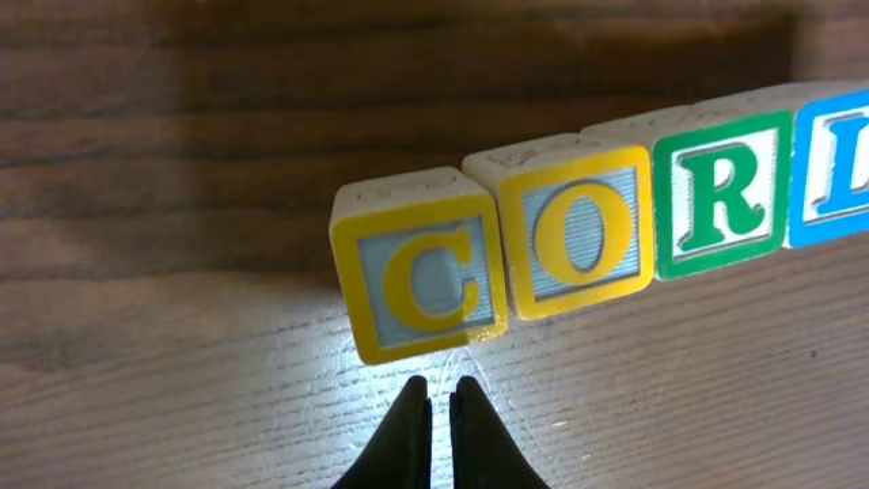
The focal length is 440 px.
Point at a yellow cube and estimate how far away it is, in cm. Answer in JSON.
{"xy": [414, 237], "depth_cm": 7.8}
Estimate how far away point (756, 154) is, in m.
0.09
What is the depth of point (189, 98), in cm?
9.1
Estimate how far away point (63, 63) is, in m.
0.09
